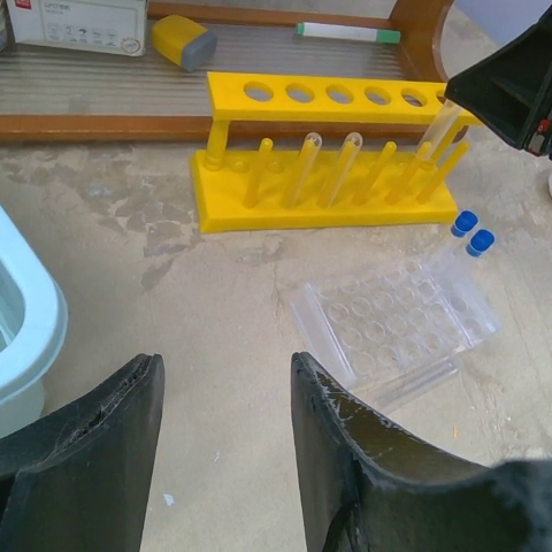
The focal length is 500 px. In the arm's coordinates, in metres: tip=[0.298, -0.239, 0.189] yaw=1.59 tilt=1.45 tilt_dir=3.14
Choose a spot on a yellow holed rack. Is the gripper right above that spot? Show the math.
Yellow holed rack: at (269, 189)
Spot straight below the gripper: (180, 487)
Offset right in the image ≈ 0.052 m
Offset up in the image ≈ 0.229 m
Image right, in the arm's axes = (cos(yaw), sin(yaw)) = (cos(1.59), sin(1.59)) = (-0.019, 1.000)
Image up, in the arm's axes = (-sin(yaw), cos(yaw)) = (-1.000, -0.019)
Move = offset right · image right + offset up · image up = 0.052 · (-0.019, 1.000) + 0.229 · (-1.000, -0.019) = (-0.230, 0.048) m
New position = tip + move = (0.298, -0.239) + (-0.230, 0.048) = (0.068, -0.191) m
Length of the move = √((-0.230)² + 0.048²) = 0.235 m
Lined up (within 0.02 m)? 0.235 ≥ 0.02, so no
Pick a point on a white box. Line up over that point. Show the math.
White box: at (96, 25)
Spot straight below the gripper: (180, 487)
Offset right in the image ≈ -0.106 m
Offset up in the image ≈ 0.353 m
Image right, in the arm's axes = (cos(yaw), sin(yaw)) = (cos(1.59), sin(1.59)) = (-0.019, 1.000)
Image up, in the arm's axes = (-sin(yaw), cos(yaw)) = (-1.000, -0.019)
Move = offset right · image right + offset up · image up = -0.106 · (-0.019, 1.000) + 0.353 · (-1.000, -0.019) = (-0.351, -0.113) m
New position = tip + move = (0.298, -0.239) + (-0.351, -0.113) = (-0.053, -0.352) m
Length of the move = √((-0.351)² + (-0.113)²) = 0.369 m
Lined up before moving (within 0.02 m)? 0.369 ≥ 0.02, so no
